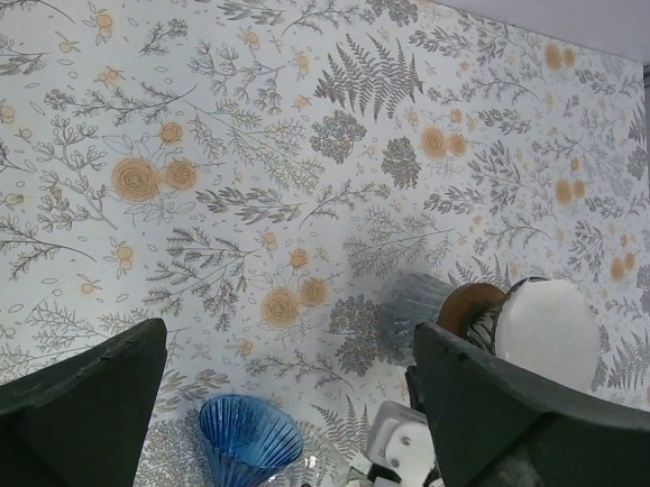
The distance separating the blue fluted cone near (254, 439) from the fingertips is 30 cm.
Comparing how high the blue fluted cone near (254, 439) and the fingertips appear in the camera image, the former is lower.
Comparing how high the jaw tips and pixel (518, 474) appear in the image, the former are higher.
